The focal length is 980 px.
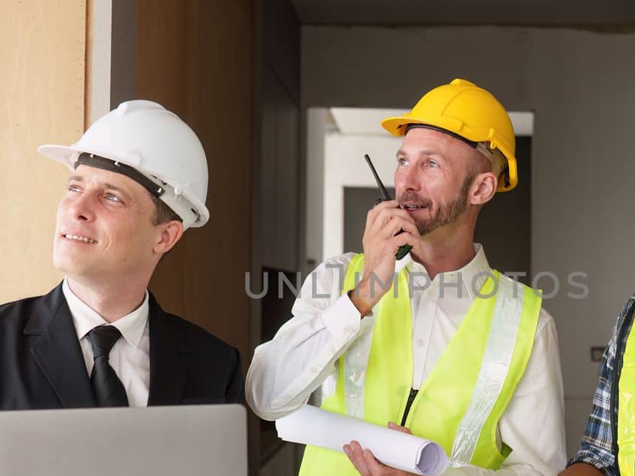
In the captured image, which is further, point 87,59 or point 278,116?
point 278,116

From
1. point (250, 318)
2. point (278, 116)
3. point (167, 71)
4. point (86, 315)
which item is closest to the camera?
point (86, 315)

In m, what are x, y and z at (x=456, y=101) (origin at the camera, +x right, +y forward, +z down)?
(0.31, 2.17, -0.30)

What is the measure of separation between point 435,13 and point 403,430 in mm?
4275

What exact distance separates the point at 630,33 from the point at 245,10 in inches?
109

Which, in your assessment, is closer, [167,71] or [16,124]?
[16,124]

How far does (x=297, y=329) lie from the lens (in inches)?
77.5

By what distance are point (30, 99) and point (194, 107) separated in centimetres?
92

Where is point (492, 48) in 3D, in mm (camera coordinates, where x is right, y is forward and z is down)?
(1057, 5887, -1149)

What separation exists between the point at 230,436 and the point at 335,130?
8.74 metres

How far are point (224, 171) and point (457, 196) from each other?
164 centimetres

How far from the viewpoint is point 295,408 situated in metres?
1.96

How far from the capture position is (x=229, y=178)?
12.4 ft

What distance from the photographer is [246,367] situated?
4056mm

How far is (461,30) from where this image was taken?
5906 millimetres

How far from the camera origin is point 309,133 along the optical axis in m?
6.08

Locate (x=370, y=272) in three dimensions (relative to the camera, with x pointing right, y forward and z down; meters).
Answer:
(0.11, 1.93, 0.07)

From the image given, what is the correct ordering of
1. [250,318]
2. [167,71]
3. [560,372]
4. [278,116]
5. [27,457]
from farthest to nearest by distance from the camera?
[278,116] → [250,318] → [167,71] → [560,372] → [27,457]

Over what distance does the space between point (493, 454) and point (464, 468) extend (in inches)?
7.0

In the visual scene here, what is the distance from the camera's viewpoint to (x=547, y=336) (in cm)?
211

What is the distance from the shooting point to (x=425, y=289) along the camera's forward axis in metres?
2.17

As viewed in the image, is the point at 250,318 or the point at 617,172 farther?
the point at 617,172

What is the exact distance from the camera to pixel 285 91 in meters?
5.27
